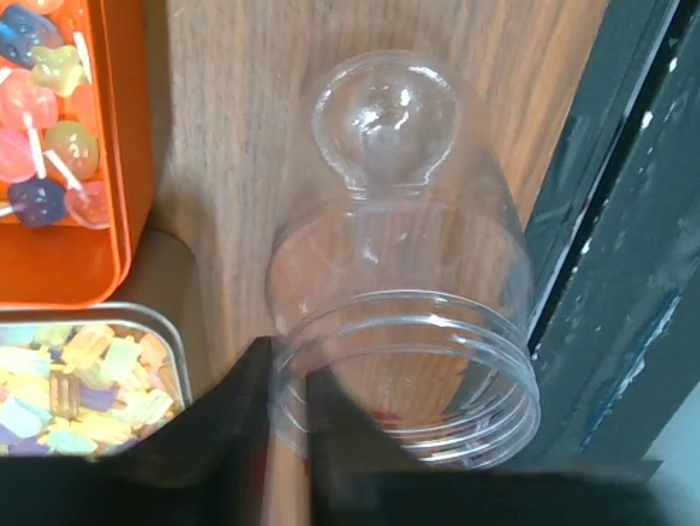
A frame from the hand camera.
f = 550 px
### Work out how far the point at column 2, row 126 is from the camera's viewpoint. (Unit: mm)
Looks like 200 mm.

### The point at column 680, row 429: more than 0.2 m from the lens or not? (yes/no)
yes

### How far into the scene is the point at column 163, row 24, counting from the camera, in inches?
7.7 in or so.

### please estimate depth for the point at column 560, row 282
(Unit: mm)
Roughly 293 mm.

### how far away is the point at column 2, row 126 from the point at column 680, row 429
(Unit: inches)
Best guess: 16.6 in.

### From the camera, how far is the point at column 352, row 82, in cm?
Its depth is about 21.1 cm.

